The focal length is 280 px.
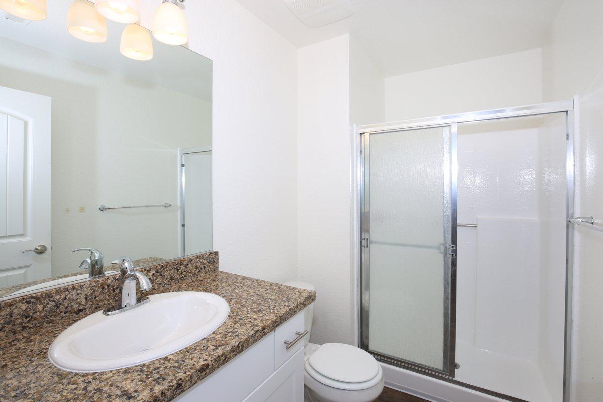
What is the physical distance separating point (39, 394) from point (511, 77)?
3.13 meters

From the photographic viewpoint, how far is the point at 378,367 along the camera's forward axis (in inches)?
57.6

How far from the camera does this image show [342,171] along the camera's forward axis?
6.58 ft

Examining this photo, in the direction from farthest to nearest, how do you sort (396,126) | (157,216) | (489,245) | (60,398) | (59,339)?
1. (489,245)
2. (396,126)
3. (157,216)
4. (59,339)
5. (60,398)

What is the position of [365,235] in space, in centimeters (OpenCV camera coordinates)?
(47, 26, 205)

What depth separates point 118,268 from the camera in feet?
3.57

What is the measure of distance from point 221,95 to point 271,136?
18.1 inches

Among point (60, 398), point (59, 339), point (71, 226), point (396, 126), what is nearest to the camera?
point (60, 398)

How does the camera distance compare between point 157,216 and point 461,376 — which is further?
point 461,376

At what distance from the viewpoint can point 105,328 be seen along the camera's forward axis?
0.86m

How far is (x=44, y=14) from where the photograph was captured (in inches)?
35.6

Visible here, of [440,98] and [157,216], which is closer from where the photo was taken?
[157,216]

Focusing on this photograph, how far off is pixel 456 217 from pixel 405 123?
69 centimetres

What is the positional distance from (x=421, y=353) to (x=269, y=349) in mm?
1445

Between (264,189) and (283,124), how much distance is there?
0.53 m

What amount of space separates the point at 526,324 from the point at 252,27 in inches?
117

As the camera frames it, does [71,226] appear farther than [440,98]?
No

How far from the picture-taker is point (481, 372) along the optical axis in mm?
2051

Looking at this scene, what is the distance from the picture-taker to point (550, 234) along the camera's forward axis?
191cm

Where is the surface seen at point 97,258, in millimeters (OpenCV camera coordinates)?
(-738, 206, 1018)

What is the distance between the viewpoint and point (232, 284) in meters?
1.23

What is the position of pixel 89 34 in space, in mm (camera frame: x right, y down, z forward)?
(-770, -605, 1021)

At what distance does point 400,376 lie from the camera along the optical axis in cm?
189
